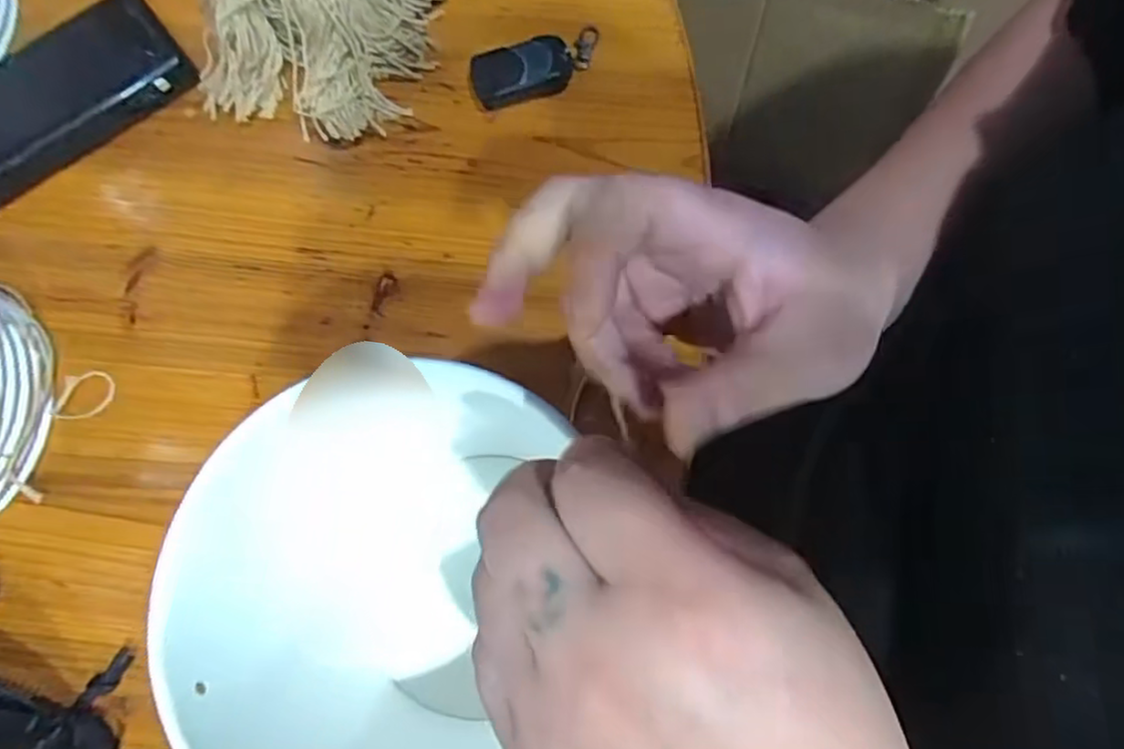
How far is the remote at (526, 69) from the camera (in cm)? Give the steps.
Opposite edges: (468, 77), (597, 43)
Real span ≈ 8.4 cm
Span in the image = √((597 - 468)² + (77 - 43)²) = 133 px
Focal length ≈ 680 px
Distance = focal length · real span / span in the image = 680 · 8.4 / 133 = 42.9 cm
